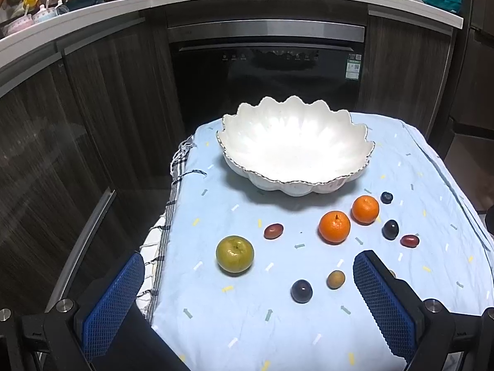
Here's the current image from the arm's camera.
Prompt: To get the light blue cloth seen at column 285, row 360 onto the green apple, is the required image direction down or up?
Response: up

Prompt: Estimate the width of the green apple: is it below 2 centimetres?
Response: no

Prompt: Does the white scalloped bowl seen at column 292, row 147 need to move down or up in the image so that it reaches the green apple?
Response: down

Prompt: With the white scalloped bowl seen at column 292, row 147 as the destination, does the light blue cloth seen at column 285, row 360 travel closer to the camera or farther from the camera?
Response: farther

